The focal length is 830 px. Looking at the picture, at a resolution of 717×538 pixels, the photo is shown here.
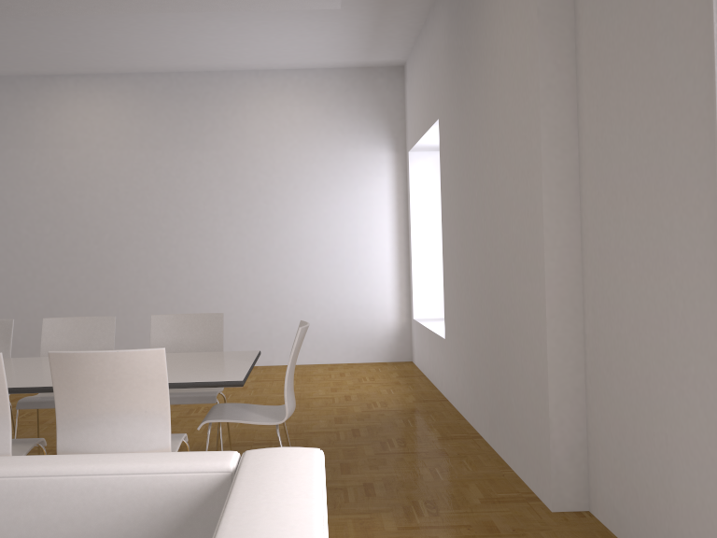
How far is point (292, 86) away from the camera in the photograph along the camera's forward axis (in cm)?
973

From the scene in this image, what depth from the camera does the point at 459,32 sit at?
20.1 ft

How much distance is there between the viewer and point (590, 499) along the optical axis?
4083mm

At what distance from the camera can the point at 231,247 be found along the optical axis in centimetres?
972

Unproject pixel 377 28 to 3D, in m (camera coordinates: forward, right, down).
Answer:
(8.11, 0.19, -2.37)

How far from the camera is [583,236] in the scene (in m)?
4.04

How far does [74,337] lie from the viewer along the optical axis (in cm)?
531

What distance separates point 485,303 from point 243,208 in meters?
4.85

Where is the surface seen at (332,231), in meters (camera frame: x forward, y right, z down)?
(9.79, -0.31, -0.45)

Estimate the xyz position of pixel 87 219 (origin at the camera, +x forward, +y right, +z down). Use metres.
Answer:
(9.63, -3.20, -0.58)

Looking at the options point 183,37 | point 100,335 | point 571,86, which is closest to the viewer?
point 571,86

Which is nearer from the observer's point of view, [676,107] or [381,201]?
[676,107]

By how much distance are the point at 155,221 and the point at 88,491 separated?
8.24m

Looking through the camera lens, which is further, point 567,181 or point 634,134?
point 567,181

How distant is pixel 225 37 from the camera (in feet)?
27.0

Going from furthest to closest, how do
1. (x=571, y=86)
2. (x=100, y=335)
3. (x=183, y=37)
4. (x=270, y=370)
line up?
(x=270, y=370)
(x=183, y=37)
(x=100, y=335)
(x=571, y=86)

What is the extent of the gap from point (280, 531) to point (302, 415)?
215 inches

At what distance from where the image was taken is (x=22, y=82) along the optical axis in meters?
9.56

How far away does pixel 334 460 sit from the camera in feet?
17.1

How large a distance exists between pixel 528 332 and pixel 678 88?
69.8 inches

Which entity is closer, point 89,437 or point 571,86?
point 89,437

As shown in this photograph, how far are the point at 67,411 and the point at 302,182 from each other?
6.59 m

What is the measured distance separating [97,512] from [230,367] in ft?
8.34
